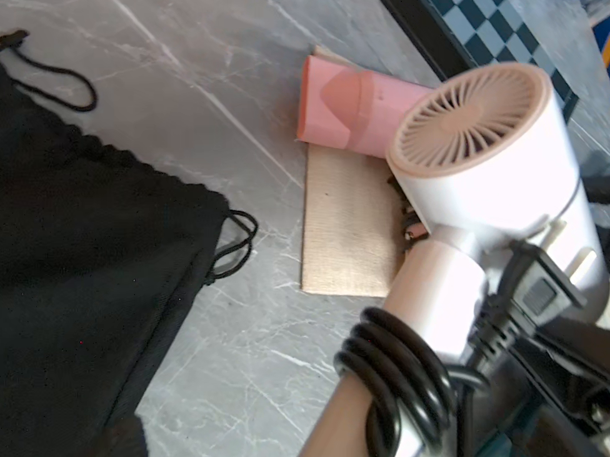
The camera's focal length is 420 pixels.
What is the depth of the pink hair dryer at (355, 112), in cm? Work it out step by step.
Real size ≈ 6.2 cm
Edges: (344, 149), (369, 71)
Size in pixels = √((369 - 344)² + (149 - 71)²) = 82 px
Depth = focal length × real size / size in pixels = 420 × 6.2 / 82 = 31.8 cm
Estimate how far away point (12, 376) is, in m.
0.205
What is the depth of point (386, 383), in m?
0.127
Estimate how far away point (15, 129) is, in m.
0.238
